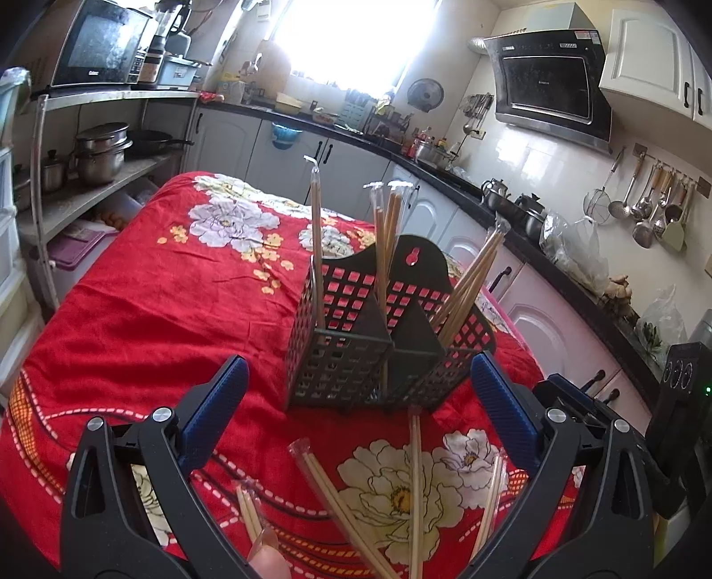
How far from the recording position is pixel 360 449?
210mm

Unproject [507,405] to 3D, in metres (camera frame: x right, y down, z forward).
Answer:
(0.053, 0.042, 0.078)

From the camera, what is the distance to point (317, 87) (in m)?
1.667

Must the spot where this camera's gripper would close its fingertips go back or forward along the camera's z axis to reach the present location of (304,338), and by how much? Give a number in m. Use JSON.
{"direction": "forward", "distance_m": 0.056}

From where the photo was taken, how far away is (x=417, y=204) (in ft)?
4.035

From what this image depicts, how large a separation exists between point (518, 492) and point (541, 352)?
423 millimetres

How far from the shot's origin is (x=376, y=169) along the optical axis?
5.259ft

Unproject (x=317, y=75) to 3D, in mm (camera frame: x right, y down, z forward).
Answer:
(-291, -1590, 1632)

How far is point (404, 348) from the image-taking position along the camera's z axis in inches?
10.05

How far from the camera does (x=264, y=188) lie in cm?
153.9

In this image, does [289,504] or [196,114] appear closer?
[289,504]

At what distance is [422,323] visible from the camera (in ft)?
0.803

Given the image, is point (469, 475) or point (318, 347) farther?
point (469, 475)

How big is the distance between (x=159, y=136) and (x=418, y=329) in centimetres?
160.9

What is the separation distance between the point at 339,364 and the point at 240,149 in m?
1.576

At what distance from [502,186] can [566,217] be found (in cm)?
35.1

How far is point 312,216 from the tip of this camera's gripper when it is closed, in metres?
0.121

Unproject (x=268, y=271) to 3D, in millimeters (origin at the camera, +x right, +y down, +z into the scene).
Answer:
(-123, -19, 375)

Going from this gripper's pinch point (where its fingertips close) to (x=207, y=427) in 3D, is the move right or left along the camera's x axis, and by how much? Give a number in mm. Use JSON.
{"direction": "left", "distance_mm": 48}

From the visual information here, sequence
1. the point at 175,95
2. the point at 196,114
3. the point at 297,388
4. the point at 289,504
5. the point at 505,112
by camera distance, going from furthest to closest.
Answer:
the point at 505,112 → the point at 196,114 → the point at 175,95 → the point at 297,388 → the point at 289,504

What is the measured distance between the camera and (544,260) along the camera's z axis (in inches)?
21.66

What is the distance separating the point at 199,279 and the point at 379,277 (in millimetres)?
228

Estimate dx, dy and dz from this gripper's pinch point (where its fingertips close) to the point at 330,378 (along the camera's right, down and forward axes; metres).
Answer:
(-0.019, 0.041, 0.082)

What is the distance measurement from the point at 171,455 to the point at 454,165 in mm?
2106

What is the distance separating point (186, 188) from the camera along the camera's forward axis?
440 mm

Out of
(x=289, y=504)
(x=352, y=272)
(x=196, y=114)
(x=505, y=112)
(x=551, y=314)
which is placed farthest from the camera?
(x=505, y=112)
